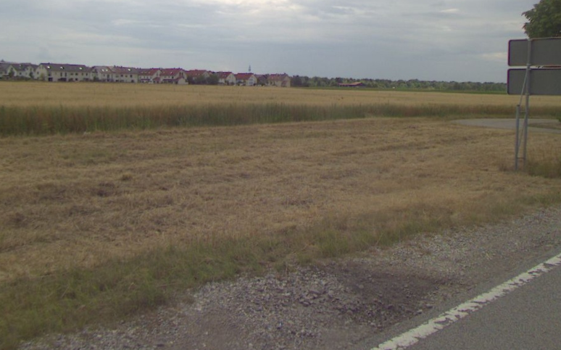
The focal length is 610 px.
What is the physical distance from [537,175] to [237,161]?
6.13 meters

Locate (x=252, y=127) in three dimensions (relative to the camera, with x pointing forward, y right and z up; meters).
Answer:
(23.67, -1.12, 1.80)

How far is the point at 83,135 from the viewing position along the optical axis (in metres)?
17.9

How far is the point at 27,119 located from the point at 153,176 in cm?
1026

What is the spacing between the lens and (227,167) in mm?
12198

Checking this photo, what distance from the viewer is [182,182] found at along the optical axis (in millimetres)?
10501

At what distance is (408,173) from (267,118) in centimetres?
1533

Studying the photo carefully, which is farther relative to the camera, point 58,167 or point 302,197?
point 58,167

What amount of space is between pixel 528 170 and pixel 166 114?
14.4 meters

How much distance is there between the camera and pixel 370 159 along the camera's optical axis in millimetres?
14789

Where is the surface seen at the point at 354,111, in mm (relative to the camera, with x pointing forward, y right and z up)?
(34944, 4159, 3475)

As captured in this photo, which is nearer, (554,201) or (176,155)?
(554,201)

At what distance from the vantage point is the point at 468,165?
14.2 meters

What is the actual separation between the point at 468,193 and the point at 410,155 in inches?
245

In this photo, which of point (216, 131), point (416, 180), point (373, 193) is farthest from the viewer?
point (216, 131)

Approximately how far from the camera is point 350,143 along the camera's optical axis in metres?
18.3

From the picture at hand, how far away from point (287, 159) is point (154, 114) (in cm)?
1095

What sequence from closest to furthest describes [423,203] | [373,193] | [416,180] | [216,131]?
[423,203] < [373,193] < [416,180] < [216,131]

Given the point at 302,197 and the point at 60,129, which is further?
the point at 60,129

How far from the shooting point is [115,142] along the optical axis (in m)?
16.0

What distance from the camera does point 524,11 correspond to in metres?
35.9

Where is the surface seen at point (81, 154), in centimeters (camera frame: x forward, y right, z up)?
(1358, -448, 43)

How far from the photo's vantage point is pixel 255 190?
32.5 ft
